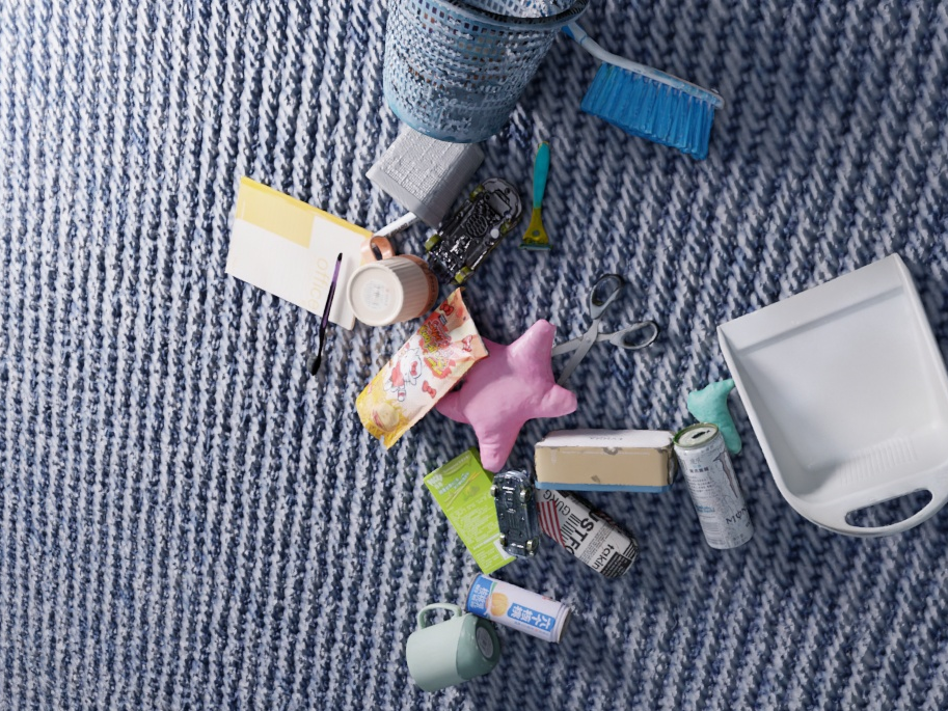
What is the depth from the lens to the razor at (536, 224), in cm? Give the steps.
Opposite edges: (541, 142), (541, 249)
Actual span across the view ≈ 13.1 cm
Apparent span = 249 - 142 = 107 px
Focal length ≈ 950 px
Depth = focal length · actual span / apparent span = 950 · 13.1 / 107 = 116.3 cm
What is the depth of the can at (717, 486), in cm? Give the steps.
Opposite edges: (692, 424), (736, 547)
Actual span across the view ≈ 15.5 cm
Apparent span = √((736 - 692)² + (547 - 424)²) = 131 px
Depth = focal length · actual span / apparent span = 950 · 15.5 / 131 = 112.4 cm
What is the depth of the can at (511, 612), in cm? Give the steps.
Opposite edges: (469, 590), (564, 625)
Actual span across the view ≈ 13.3 cm
Apparent span = √((564 - 469)² + (625 - 590)²) = 101 px
Depth = focal length · actual span / apparent span = 950 · 13.3 / 101 = 125.1 cm
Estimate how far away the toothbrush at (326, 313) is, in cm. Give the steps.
Opposite edges: (342, 255), (311, 374)
Actual span across the view ≈ 16.5 cm
Apparent span = √((342 - 311)² + (374 - 255)²) = 123 px
Depth = focal length · actual span / apparent span = 950 · 16.5 / 123 = 127.4 cm
